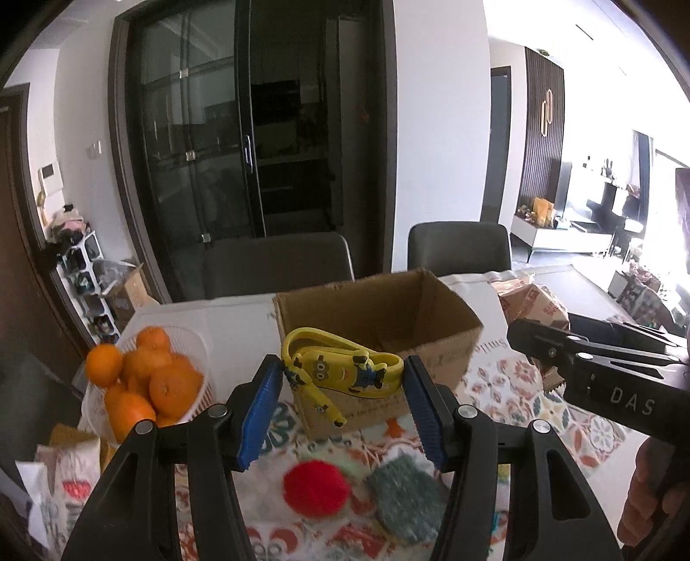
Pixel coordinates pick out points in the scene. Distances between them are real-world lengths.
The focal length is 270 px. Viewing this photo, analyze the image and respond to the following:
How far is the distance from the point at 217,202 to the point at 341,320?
1286 millimetres

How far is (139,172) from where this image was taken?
3.556 ft

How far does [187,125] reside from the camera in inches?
40.64

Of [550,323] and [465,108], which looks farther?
[465,108]

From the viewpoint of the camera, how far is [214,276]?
598 millimetres

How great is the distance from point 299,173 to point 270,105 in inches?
18.05

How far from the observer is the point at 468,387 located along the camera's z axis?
38.4 cm

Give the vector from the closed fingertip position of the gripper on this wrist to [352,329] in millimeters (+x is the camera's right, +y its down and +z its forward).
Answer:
(17, 22, 285)

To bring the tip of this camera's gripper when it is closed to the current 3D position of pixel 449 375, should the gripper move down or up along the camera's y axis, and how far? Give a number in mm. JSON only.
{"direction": "down", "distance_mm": 73}

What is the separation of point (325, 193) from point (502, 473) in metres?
1.587

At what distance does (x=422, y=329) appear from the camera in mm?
432

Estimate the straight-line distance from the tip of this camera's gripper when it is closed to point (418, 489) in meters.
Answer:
0.244

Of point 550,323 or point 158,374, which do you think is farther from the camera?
point 158,374

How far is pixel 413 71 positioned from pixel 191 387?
1511 mm

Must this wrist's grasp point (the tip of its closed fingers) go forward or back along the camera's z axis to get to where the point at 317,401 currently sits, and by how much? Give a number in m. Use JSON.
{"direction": "back", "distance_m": 0.024}

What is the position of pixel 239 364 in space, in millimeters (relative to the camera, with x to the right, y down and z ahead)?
(-184, 127, 441)

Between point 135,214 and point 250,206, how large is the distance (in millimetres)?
733

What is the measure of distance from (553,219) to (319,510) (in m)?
3.098

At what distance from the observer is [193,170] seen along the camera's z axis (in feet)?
3.896

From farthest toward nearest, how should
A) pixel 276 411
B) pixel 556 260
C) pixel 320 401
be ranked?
1. pixel 556 260
2. pixel 276 411
3. pixel 320 401

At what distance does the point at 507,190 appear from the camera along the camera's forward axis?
7.782 feet

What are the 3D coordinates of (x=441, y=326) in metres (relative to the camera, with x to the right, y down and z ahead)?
(0.150, 0.050, 0.381)

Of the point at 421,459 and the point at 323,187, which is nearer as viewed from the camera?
the point at 421,459

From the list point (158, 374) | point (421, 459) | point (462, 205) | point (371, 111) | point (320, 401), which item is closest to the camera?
point (320, 401)

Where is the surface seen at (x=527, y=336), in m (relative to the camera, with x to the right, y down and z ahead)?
(0.101, 0.023, 0.117)

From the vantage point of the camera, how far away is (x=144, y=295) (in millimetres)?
1360

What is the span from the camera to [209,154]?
1155 millimetres
